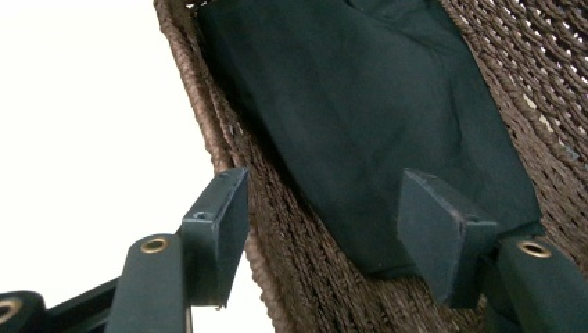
Question: how far away is the cloth at pixel (361, 125) from the camera in this shot
Answer: 21.2 cm

Question: What is the distance between the camera and the surface at (175, 249)?
Answer: 6.5 cm

Question: Would you say the surface at (305, 172) sits under 9.5 cm away from the camera? Answer yes or no.
Answer: No

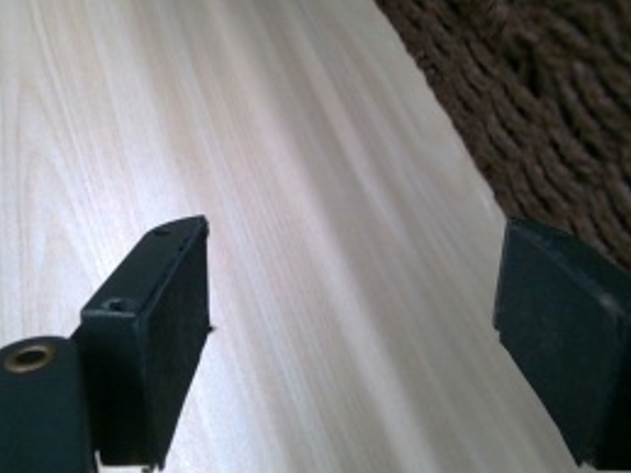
Question: how far away is the surface at (442, 335) from the camera in this shot
Answer: 19.7 cm

Question: What is the distance between the camera and the bench at pixel (88, 106)?
Answer: 23.9 cm

Question: Would you say the surface at (456, 208) sits under 45 cm away from the camera? Answer yes or no.
Answer: Yes

